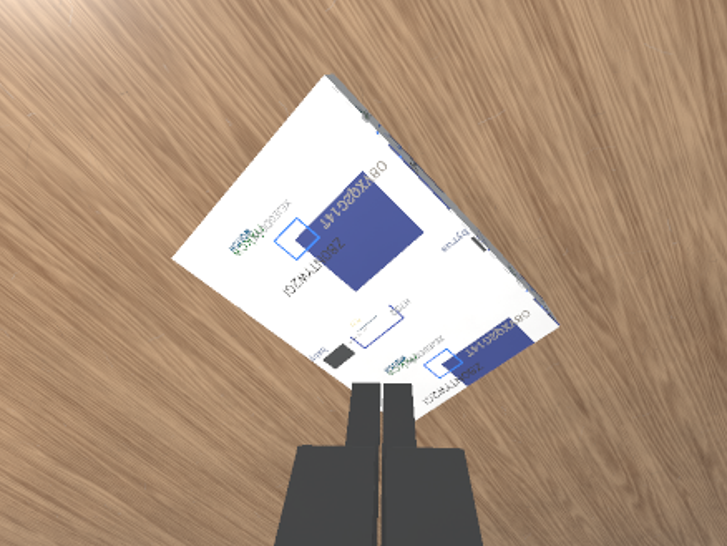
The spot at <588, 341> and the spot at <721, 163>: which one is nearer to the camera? spot at <721, 163>
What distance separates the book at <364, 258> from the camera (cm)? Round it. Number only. 22
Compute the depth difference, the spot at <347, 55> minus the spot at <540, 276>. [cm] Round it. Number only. -5
